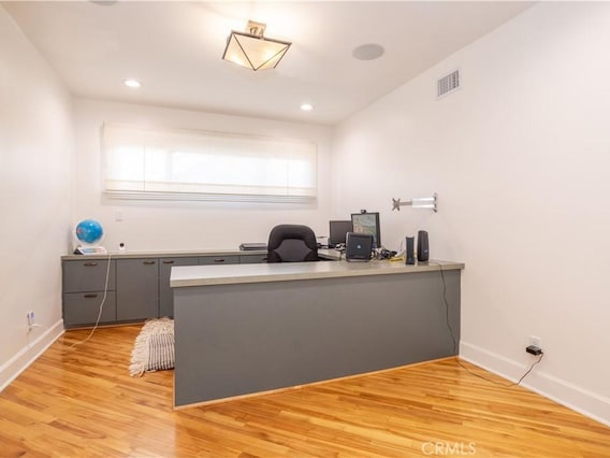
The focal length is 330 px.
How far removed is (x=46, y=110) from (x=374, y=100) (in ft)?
11.1

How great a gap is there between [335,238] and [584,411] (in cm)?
268

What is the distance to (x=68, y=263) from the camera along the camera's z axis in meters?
3.56

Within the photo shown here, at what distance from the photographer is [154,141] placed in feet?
14.0

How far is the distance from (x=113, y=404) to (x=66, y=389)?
0.47m

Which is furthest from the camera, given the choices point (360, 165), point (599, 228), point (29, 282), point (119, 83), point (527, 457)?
point (360, 165)

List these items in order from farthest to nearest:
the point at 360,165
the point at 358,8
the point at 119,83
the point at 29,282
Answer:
the point at 360,165
the point at 119,83
the point at 29,282
the point at 358,8

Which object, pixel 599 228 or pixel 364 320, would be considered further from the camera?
pixel 364 320

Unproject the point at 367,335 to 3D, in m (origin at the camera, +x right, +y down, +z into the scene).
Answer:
(0.48, 0.81, 2.52)

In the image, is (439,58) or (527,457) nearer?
(527,457)

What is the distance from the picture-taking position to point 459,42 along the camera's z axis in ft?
8.95

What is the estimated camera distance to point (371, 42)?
107 inches

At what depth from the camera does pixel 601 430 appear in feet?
5.96

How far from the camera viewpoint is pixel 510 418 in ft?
6.32

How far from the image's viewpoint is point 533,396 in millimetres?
2191

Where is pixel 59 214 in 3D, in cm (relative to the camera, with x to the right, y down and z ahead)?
(-255, -15, 350)

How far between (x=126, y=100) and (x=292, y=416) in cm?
402

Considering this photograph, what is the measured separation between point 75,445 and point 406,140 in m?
3.52

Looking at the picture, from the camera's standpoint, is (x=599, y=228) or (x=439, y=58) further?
(x=439, y=58)

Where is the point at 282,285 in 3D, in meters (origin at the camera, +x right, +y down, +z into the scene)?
(-0.15, 0.38, 2.26)

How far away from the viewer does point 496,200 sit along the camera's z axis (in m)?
2.54

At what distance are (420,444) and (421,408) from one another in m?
0.37

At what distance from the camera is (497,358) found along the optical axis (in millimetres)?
2522
